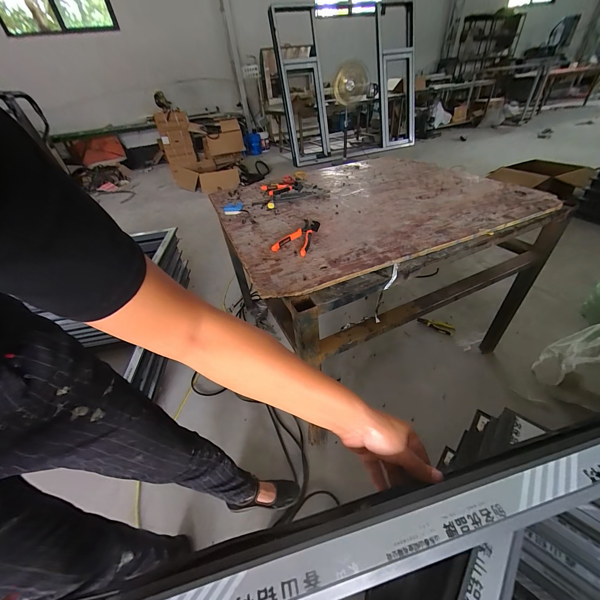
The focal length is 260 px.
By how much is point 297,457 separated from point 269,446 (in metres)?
0.12

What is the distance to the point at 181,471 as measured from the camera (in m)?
0.62

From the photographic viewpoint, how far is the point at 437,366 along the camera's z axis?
1.25 m

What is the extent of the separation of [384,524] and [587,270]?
2195mm

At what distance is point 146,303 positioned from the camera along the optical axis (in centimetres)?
23.4

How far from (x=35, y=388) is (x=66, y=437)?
98 mm

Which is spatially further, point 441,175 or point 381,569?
point 441,175

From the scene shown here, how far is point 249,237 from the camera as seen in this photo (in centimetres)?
81.4

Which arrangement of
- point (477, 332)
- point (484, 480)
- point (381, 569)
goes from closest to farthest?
point (381, 569)
point (484, 480)
point (477, 332)

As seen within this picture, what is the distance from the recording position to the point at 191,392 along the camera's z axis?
125.8cm

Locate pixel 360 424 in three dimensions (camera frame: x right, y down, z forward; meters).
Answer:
(0.071, 0.147, 0.305)

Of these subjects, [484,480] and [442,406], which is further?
[442,406]

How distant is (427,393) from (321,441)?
22.98 inches

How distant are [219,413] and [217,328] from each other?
3.311 feet

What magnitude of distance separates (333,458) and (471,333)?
951mm

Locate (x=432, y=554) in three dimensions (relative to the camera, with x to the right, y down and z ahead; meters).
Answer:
(0.113, 0.219, 0.223)

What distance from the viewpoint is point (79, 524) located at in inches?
19.57

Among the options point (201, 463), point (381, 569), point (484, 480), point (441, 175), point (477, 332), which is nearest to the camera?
point (381, 569)

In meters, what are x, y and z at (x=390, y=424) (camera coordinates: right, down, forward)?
(0.109, 0.149, 0.310)

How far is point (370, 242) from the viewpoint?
716 mm

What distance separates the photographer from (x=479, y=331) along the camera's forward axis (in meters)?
1.34

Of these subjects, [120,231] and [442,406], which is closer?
[120,231]

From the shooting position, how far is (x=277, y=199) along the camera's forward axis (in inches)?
41.79
